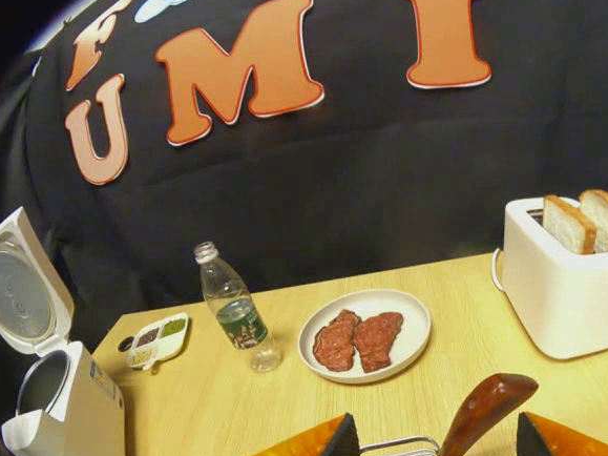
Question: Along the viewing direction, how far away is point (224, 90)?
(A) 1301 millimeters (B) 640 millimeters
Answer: B

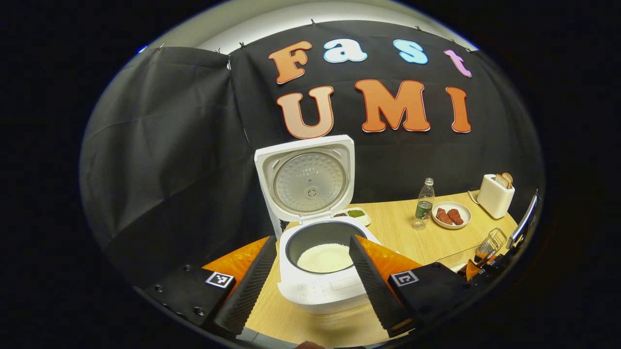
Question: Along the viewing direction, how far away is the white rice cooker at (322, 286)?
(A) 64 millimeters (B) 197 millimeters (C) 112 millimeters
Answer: B

